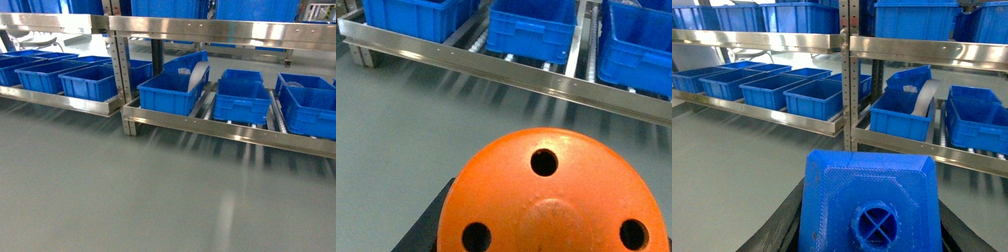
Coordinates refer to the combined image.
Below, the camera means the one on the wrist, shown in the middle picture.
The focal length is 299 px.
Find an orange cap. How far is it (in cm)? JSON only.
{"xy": [554, 210], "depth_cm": 7.0}
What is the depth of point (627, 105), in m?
1.06
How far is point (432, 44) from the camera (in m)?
1.13
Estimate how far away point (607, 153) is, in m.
0.07
